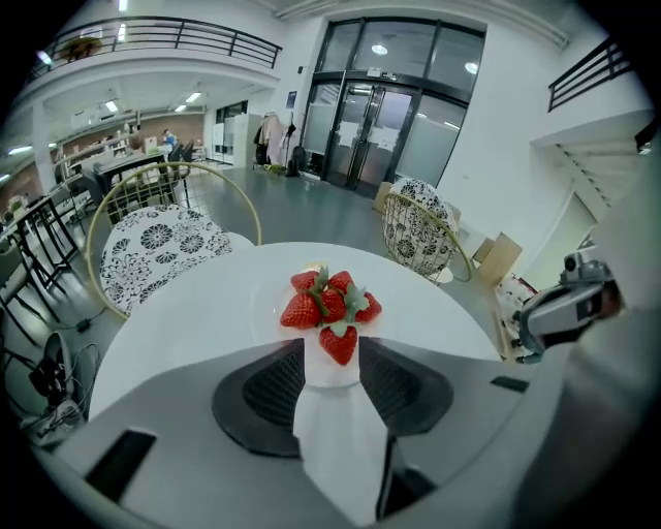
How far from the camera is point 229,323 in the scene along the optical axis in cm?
12.8

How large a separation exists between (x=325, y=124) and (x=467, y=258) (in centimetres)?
414.6

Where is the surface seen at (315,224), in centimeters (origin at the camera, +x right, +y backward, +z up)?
(-22.3, -203.7, 51.2)

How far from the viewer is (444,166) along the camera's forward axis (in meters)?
2.27

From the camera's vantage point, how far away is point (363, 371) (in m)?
0.09

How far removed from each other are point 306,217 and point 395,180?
2.14 m

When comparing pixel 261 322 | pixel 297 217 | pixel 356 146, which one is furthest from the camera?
pixel 356 146

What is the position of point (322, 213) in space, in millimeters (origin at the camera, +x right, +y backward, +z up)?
(-147, -2334, 766)

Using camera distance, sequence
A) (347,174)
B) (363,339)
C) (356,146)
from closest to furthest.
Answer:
(363,339), (356,146), (347,174)

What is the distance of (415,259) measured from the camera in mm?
591

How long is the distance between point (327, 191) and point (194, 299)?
11.142ft

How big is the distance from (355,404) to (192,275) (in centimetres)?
22.2

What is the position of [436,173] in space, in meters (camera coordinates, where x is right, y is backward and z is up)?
(1.989, -2.424, 1.727)

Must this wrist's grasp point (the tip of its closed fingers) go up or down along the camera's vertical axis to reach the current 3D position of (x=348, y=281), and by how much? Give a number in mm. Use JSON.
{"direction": "up", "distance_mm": 33}

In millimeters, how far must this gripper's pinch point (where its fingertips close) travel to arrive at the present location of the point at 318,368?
39

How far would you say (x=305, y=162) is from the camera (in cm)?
364.7

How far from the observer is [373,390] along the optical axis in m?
0.08

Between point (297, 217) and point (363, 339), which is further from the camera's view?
point (297, 217)

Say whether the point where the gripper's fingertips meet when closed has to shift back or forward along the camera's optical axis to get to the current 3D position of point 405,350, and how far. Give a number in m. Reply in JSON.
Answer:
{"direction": "back", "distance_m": 0.044}

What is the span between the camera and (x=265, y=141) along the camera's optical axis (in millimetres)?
3087

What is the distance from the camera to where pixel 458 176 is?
203.8cm

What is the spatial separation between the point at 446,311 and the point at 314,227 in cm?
188.3

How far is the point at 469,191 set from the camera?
202.2 centimetres

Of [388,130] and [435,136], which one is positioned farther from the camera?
[388,130]

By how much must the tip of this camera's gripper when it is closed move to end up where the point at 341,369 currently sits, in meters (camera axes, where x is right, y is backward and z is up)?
(0.000, -0.008, -0.037)

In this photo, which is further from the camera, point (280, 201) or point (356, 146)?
point (356, 146)

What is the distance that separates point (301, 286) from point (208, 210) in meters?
2.44
